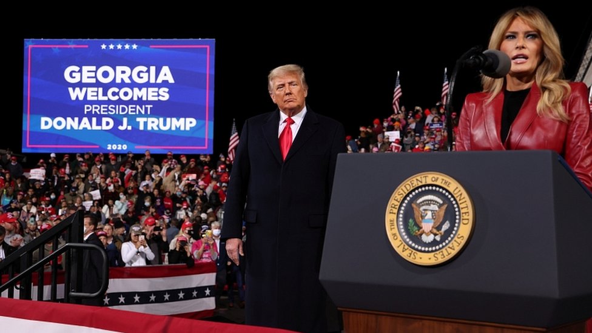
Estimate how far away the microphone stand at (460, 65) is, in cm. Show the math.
Opposite edges: (479, 47), (445, 146)
Actual span parallel to the image plane ~ 27.3 cm
Span in the image = sqrt((479 - 445)**2 + (146 - 47)**2) = 105 px
Focal length ~ 720 px
Depth = focal length * actual span / span in the image = 720 * 27.3 / 105 = 187.2 cm
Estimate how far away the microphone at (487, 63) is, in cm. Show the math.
Opposite edges: (463, 59), (508, 72)
Actual span parallel to the image plane ~ 12.7 cm
Span in the image = sqrt((508 - 463)**2 + (72 - 59)**2) = 47 px
Depth = focal length * actual span / span in the image = 720 * 12.7 / 47 = 194.6 cm
